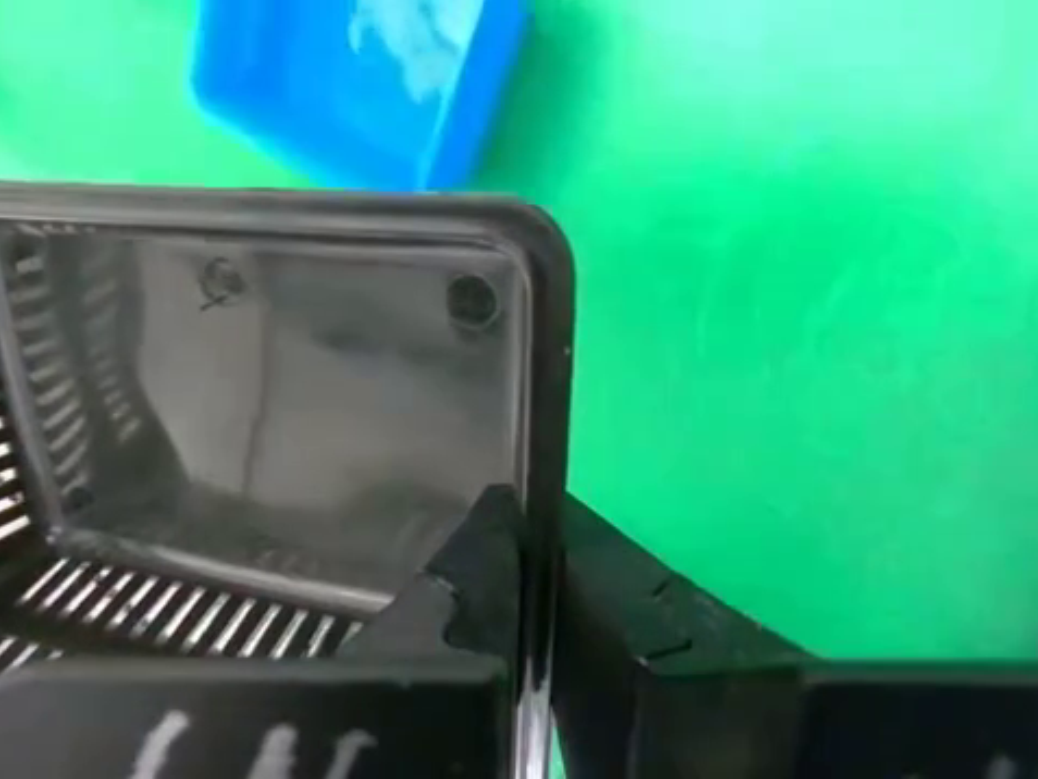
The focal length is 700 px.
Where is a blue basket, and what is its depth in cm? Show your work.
Pixel: (353, 81)
Endpoints: (196, 93), (499, 93)
Apparent span = 499 − 196 = 303 px
Physical span ≈ 15.7 cm
Depth = focal length × physical span ÷ apparent span = 700 × 15.7 ÷ 303 = 36.3 cm
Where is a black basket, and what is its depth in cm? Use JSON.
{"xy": [140, 429], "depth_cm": 19.4}
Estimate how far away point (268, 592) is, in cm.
18.9
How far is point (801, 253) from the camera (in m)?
0.299
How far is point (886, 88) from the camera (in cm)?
26.7
